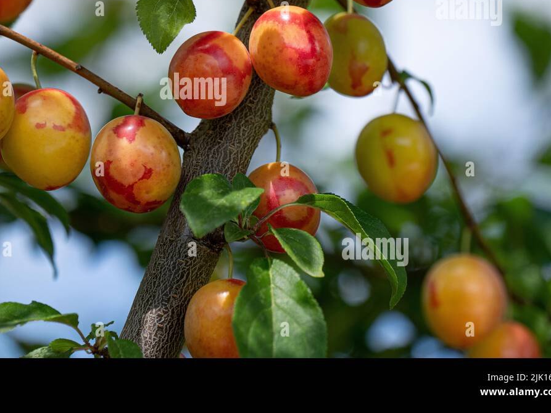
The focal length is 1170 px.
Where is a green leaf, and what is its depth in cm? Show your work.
Pixel: (364, 232)
Edges: (324, 194), (406, 285)
Apparent size = sqrt((406 - 324)^2 + (285 - 194)^2) = 122 px
Real size ≈ 3.8 cm
Depth = focal length * real size / apparent size = 1170 * 3.8 / 122 = 36.4 cm
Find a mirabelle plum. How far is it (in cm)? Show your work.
Pixel: (47, 139)
Edges: (41, 188), (54, 87)
Apparent size = sqrt((54 - 41)^2 + (188 - 87)^2) = 102 px
Real size ≈ 3.3 cm
Depth = focal length * real size / apparent size = 1170 * 3.3 / 102 = 37.9 cm
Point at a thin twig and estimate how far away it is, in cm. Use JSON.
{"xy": [34, 47], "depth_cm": 36.4}
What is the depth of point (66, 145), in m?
0.37
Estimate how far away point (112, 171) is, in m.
0.37
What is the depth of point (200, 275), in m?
0.37
